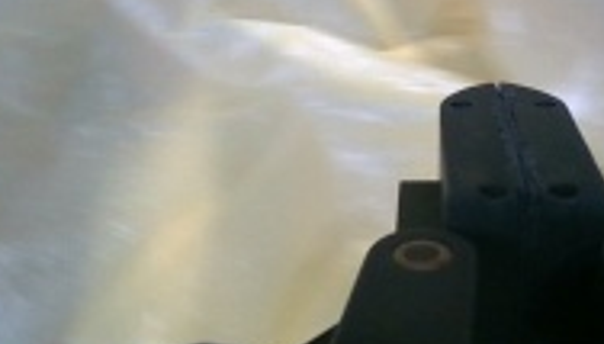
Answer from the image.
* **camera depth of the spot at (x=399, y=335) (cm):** 6.5
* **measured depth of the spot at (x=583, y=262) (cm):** 8.2
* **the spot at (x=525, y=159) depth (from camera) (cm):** 9.4
